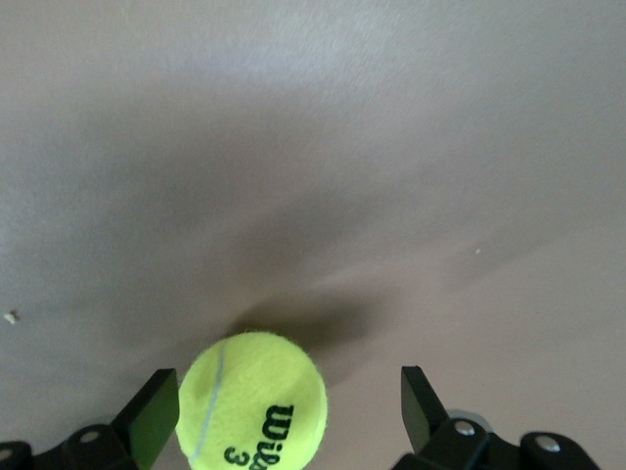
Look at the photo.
Exercise: find the lateral displacement from the fingertips to the ball at pixel [252, 399].
It comes to 14mm to the left.
